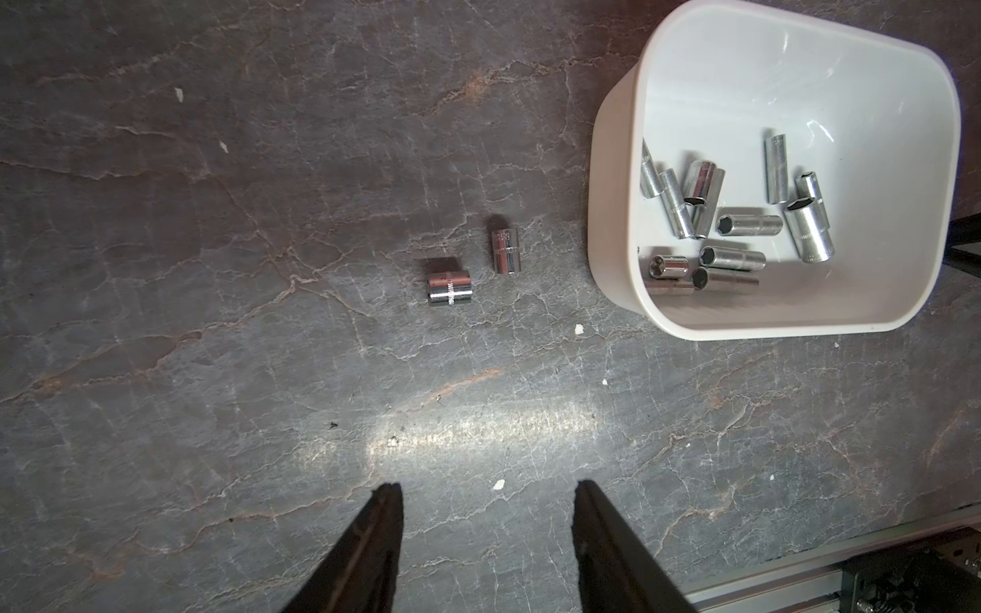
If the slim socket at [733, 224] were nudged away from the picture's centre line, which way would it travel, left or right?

Right.

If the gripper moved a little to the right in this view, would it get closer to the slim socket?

Yes.

